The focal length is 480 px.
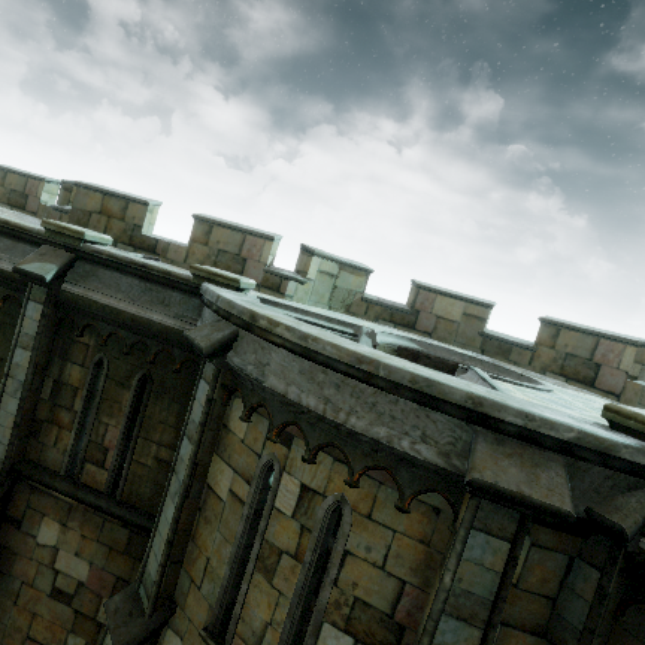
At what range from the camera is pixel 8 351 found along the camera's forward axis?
9229 mm

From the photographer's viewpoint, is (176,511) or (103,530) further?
(103,530)

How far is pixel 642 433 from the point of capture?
4907mm

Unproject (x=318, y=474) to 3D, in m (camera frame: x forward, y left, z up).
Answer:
(5.70, 0.07, -1.76)

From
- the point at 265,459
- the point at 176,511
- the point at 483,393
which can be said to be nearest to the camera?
the point at 483,393

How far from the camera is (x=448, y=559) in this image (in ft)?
16.1

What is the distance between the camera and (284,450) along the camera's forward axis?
19.6 feet

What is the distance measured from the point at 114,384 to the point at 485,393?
22.5 feet

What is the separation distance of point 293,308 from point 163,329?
8.33 ft

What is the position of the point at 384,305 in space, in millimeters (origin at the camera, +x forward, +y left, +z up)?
(13906, -1728, 516)

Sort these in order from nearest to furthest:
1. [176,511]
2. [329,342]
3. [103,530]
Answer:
[329,342] → [176,511] → [103,530]

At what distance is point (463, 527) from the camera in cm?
486

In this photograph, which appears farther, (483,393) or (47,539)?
(47,539)

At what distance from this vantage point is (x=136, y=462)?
29.2ft

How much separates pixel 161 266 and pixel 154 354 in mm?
1637

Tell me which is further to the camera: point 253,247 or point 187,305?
point 253,247

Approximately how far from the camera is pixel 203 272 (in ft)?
26.8

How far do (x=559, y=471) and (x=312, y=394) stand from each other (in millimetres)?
2495

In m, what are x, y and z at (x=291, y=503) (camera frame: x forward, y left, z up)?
(5.84, 0.39, -2.17)

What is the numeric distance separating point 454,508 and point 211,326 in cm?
388

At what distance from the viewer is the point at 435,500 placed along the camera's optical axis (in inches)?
207

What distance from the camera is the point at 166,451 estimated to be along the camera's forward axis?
347 inches

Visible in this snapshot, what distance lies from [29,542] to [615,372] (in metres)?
13.0
